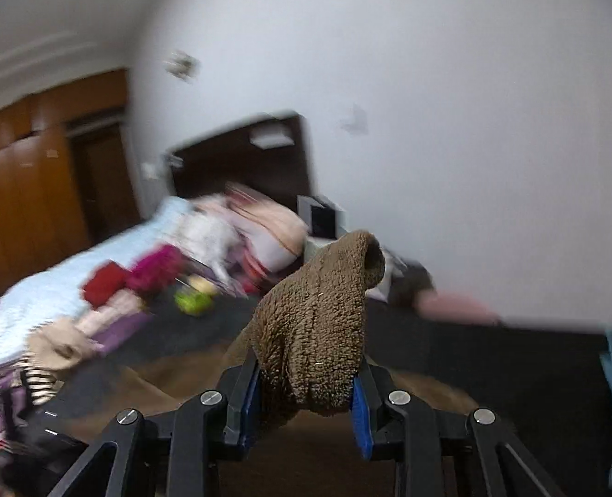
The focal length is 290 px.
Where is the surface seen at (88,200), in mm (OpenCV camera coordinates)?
(-2935, -723, 3016)

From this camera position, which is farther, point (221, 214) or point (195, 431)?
point (221, 214)

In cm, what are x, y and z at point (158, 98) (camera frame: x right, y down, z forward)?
(-133.0, -140.1, 209.9)

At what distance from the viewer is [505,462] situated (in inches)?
1.73

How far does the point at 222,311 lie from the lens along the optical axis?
0.552 meters

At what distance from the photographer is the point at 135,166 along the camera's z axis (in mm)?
3166

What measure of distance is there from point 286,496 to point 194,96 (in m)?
2.099

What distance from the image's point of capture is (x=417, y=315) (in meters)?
0.453

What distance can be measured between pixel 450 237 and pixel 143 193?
3.686 meters

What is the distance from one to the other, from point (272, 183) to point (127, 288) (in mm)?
856

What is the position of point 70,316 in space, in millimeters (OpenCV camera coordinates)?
(-1021, 267, 904)

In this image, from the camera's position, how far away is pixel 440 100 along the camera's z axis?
0.748m

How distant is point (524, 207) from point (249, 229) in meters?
1.135

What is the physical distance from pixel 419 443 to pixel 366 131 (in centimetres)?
105.7

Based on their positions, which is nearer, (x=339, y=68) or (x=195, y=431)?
(x=195, y=431)

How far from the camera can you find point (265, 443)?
0.788 ft

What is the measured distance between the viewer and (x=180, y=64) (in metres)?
1.554

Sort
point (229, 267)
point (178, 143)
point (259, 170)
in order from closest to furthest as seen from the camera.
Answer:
1. point (229, 267)
2. point (259, 170)
3. point (178, 143)

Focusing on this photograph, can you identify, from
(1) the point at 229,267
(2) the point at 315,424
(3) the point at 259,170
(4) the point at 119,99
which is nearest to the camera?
(2) the point at 315,424

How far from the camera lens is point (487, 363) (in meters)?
0.321

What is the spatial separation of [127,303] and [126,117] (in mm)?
3207

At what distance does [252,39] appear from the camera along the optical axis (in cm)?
114.9
